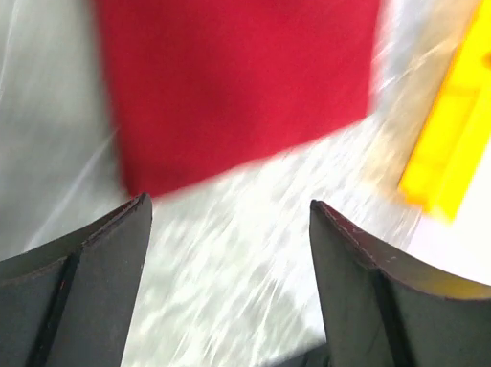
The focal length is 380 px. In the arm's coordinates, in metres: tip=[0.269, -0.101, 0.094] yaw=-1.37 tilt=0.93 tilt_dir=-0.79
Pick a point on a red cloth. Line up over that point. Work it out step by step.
Red cloth: pixel (236, 31)
Spot straight below the gripper: (134, 159)
Offset right in the image ≈ 0.062 m
Offset up in the image ≈ 0.059 m
Image right, in the arm's axes = (cos(yaw), sin(yaw)) = (cos(-1.37), sin(-1.37)) = (0.199, -0.980)
Image up, in the arm's axes = (-sin(yaw), cos(yaw)) = (0.980, 0.199)
Move = offset right × image right + offset up × image up = 0.062 × (0.199, -0.980) + 0.059 × (0.980, 0.199) = (0.070, -0.049) m
Target = tip + move = (0.269, -0.101) + (0.070, -0.049) = (0.339, -0.150) m
Distance to move = √(0.070² + (-0.049)²) = 0.085 m
Lined up to begin with (within 0.02 m)? 0.085 ≥ 0.02, so no
